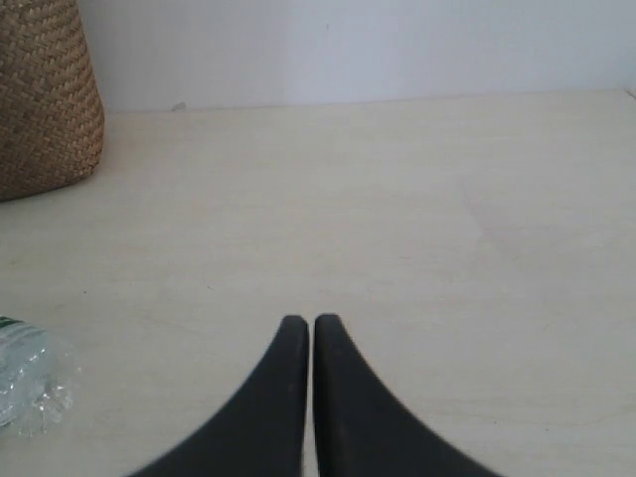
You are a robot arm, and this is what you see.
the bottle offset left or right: left: 18.5 centimeters
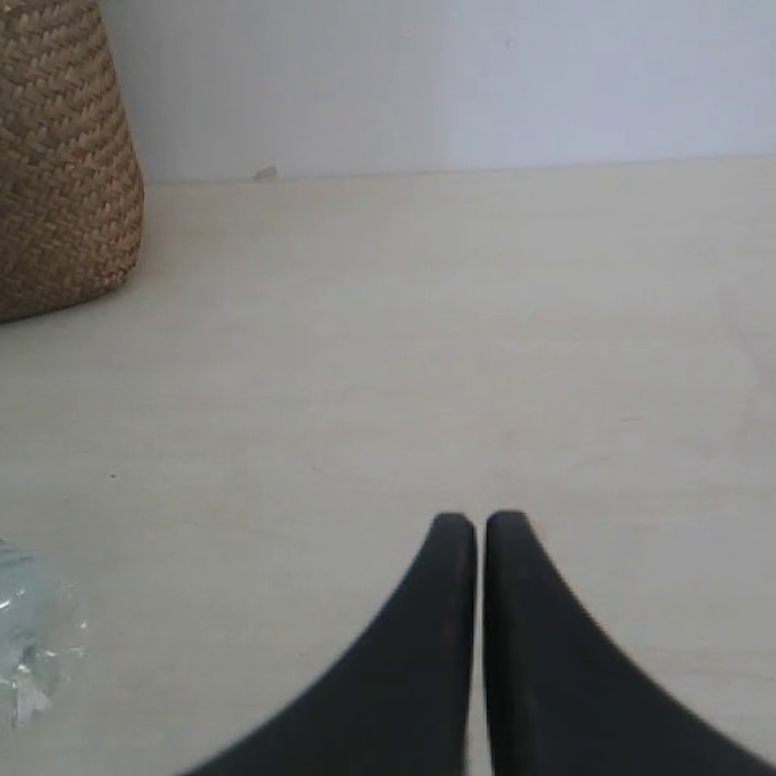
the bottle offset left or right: left: 18.3 centimeters
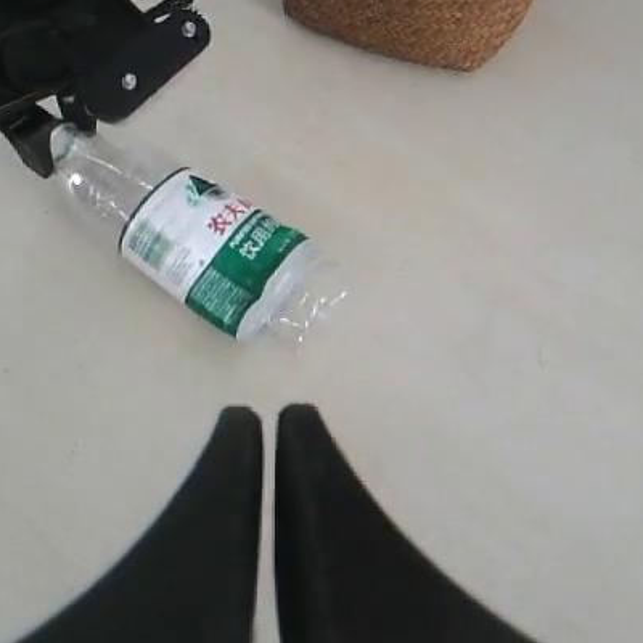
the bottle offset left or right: left: 1.3 centimeters
